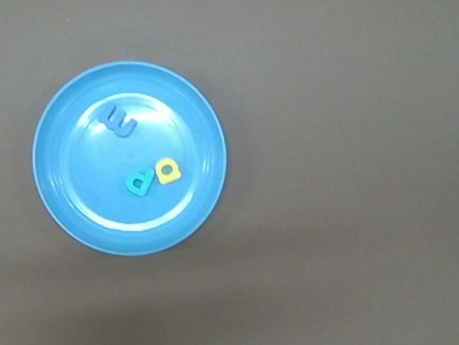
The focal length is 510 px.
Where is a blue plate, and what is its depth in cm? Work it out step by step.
Pixel: (129, 158)
Opposite edges: (33, 158), (226, 158)
Size in the image = 226 - 33 = 193 px
Real size: about 19.8 cm
Distance = focal length * real size / size in the image = 510 * 19.8 / 193 = 52.3 cm
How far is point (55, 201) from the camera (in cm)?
53.3
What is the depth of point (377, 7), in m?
0.528
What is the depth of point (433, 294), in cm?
56.4
